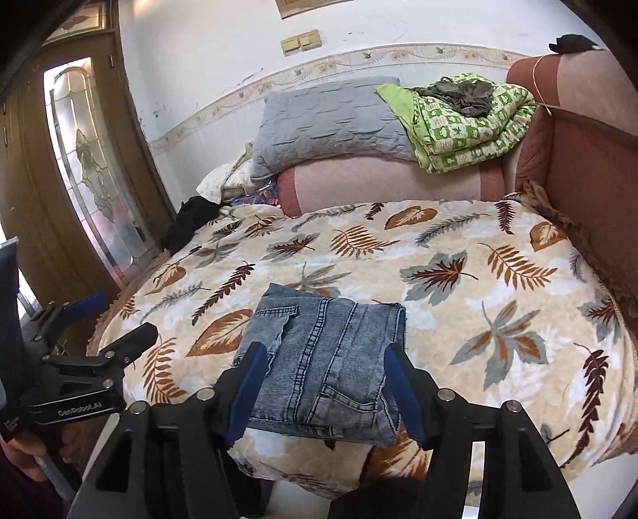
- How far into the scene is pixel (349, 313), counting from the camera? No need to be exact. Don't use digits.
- thirty-two centimetres
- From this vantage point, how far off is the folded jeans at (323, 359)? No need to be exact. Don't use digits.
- twenty-eight centimetres
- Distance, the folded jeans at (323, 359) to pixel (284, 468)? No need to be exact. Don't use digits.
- sixteen centimetres
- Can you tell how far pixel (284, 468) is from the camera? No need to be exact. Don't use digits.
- twenty-five centimetres
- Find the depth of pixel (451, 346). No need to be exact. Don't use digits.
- thirty centimetres
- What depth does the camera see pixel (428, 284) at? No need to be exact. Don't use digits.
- forty-one centimetres
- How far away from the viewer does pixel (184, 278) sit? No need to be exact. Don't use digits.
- sixty-four centimetres
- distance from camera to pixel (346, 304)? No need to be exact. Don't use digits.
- thirty-three centimetres
